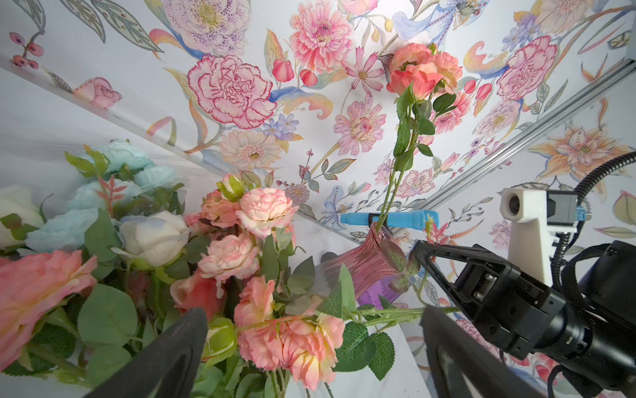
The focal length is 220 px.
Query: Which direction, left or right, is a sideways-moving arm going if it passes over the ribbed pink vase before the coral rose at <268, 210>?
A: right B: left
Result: B
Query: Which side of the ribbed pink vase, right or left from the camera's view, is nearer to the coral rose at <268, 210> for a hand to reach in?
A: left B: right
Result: A
